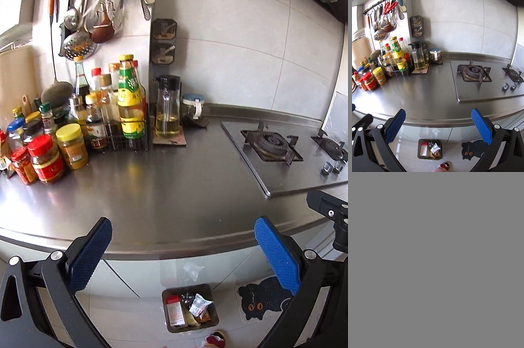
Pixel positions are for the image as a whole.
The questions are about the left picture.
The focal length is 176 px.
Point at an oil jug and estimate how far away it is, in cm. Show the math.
Pixel: (167, 110)
Edge pixels: (157, 106), (180, 107)
Size in the image = sqrt((180 - 157)^2 + (107 - 106)^2) = 23 px
Actual size ≈ 6.9 cm
Distance from the camera = focal length * actual size / size in the image = 176 * 6.9 / 23 = 52.8 cm
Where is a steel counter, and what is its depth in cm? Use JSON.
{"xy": [184, 184], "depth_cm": 41.0}
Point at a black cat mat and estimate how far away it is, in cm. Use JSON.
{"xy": [264, 299], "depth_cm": 79.1}
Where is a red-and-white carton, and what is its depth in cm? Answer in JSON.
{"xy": [175, 310], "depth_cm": 53.5}
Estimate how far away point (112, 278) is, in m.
0.447
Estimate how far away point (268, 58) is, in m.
0.615
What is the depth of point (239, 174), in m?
0.453
